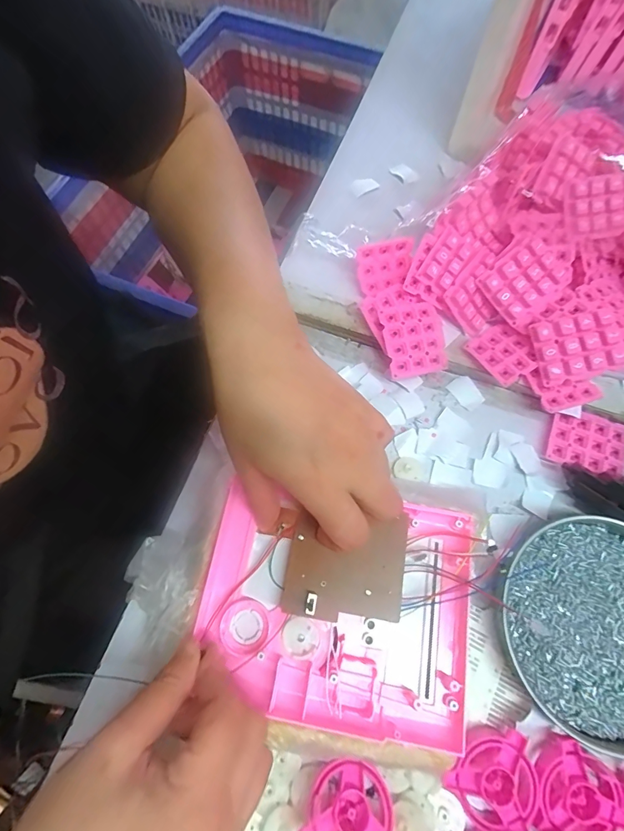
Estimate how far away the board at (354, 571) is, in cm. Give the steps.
Edge pixels: (285, 567), (404, 567)
Physical span ≈ 7.6 cm
Apparent span = 404 − 285 = 119 px
Focal length ≈ 400 px
Depth = focal length × physical span / apparent span = 400 × 7.6 / 119 = 25.5 cm
